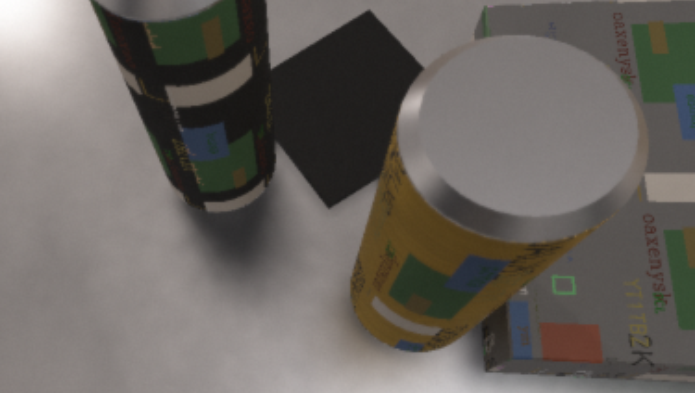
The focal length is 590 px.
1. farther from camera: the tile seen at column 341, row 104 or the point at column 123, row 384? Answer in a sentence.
Between the tile seen at column 341, row 104 and the point at column 123, row 384, the one lying at greater depth is the tile seen at column 341, row 104.
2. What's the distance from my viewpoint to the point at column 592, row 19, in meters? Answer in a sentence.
The point at column 592, row 19 appears at a camera distance of 0.293 m.
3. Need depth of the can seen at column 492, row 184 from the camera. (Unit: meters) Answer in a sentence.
The z-distance from the camera to the can seen at column 492, row 184 is 0.140 m.
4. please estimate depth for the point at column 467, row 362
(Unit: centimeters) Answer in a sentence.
The camera is separated from the point at column 467, row 362 by 25.7 cm.
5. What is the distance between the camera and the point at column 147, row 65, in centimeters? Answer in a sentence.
From where the picture was taken, the point at column 147, row 65 is about 17.7 cm away.
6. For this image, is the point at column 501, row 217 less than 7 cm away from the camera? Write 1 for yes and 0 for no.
0
